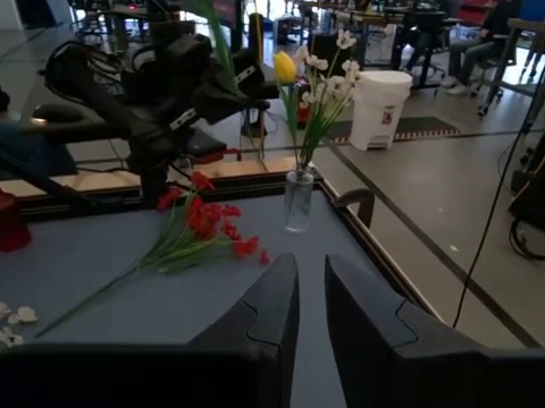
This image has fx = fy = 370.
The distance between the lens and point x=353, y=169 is 3000 millimetres.
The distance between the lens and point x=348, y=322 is 80 millimetres.
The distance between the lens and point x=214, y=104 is 528 millimetres.
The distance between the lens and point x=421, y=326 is 63 millimetres.
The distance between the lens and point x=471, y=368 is 37 millimetres.
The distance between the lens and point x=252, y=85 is 592 millimetres.
